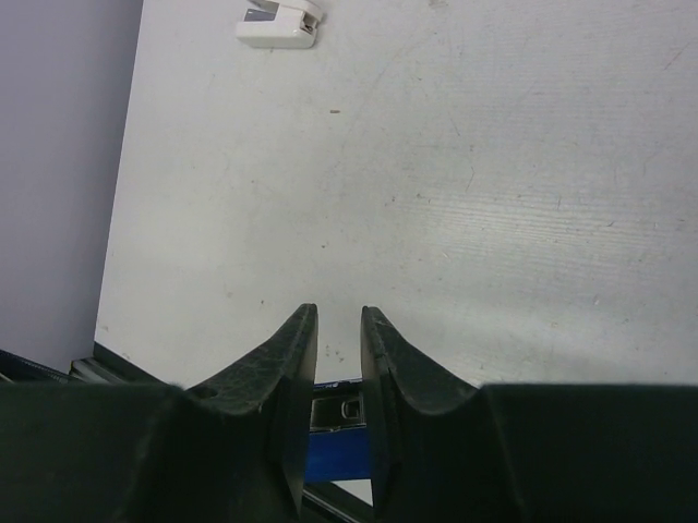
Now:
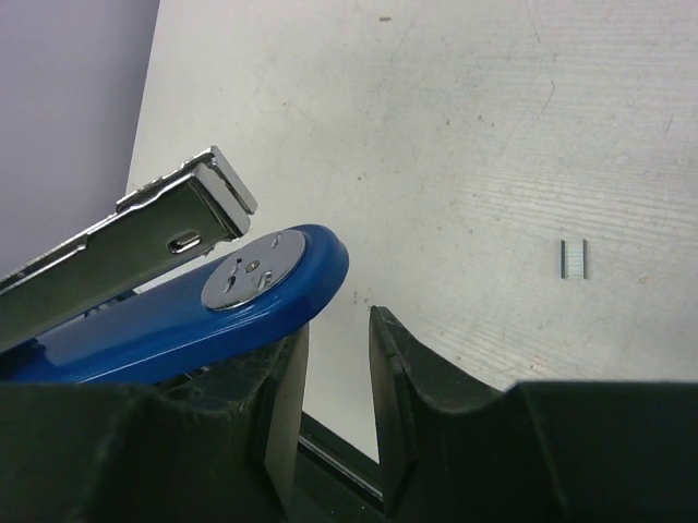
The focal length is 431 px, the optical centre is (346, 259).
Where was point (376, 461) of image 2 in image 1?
[357, 496]
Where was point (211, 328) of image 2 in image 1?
moved
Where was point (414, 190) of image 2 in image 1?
[370, 256]
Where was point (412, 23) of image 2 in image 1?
[358, 116]
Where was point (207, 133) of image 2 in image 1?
[183, 206]
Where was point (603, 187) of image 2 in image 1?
[518, 251]
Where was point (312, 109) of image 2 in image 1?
[278, 186]
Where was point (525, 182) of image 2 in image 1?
[458, 248]
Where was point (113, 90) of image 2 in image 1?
[89, 167]
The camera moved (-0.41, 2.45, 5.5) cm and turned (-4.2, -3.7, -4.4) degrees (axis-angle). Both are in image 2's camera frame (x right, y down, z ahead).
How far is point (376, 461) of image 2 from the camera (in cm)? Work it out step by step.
Same point in image 1: (357, 496)
Lens distortion: small
With the camera's turn undone = (357, 496) rotated by (4.2, 3.7, 4.4) degrees = (368, 458)
Disparity in x = 368 - 376 = -8 px, too small to triangulate
Estimated depth ~ 34.0 cm
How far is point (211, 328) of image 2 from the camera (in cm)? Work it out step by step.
Same point in image 1: it moved, so can't triangulate
Estimated depth ~ 12.4 cm
